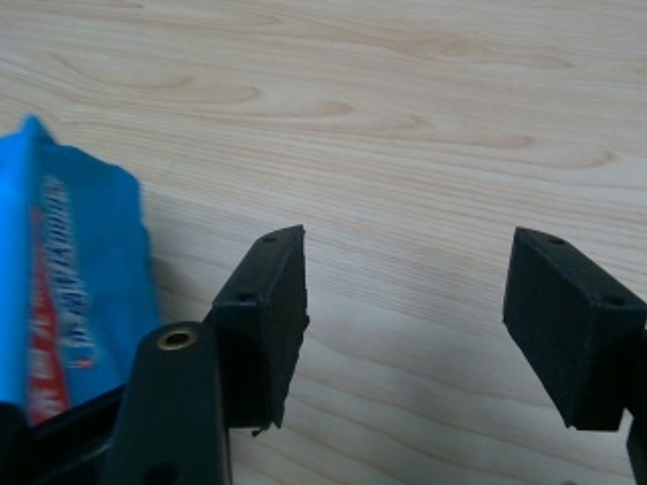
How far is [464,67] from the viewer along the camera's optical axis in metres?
0.21

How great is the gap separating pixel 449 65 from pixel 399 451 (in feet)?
0.59

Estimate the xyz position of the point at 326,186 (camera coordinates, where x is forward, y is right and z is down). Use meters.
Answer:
(0.185, 0.002, -0.023)

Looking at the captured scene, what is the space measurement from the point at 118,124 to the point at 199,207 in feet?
0.25

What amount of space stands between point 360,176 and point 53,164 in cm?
10.9

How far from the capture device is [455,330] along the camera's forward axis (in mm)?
143

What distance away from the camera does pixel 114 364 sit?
0.11 metres

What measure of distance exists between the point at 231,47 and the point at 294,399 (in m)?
0.20

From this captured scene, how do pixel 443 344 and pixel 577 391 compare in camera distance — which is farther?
pixel 443 344

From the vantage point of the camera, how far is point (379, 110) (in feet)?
0.68

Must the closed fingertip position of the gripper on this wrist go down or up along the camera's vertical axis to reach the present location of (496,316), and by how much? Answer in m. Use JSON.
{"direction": "down", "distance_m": 0.019}

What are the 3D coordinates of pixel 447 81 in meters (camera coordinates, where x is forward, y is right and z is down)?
(0.211, 0.061, -0.079)

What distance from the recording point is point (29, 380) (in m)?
0.08

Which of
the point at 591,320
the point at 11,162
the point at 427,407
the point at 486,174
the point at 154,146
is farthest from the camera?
the point at 154,146

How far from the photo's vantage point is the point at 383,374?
0.458 ft

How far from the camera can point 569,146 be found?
178mm

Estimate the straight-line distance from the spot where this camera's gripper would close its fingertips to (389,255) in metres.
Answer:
0.05

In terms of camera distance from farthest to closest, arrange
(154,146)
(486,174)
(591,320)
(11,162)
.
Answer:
1. (154,146)
2. (486,174)
3. (11,162)
4. (591,320)

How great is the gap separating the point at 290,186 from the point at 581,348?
0.14 m

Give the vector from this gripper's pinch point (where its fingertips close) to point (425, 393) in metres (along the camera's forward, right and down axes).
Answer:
(0.023, 0.013, 0.040)

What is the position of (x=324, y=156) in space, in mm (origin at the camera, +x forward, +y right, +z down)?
(195, 1, -38)

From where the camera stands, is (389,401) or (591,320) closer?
(591,320)

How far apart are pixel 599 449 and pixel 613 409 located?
6.7 cm

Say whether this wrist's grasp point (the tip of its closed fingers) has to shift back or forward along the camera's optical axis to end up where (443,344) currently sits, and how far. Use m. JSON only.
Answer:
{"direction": "forward", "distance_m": 0.030}

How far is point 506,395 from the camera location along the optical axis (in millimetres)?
130

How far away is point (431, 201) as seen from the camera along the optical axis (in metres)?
0.17

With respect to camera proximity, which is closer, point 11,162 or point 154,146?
point 11,162
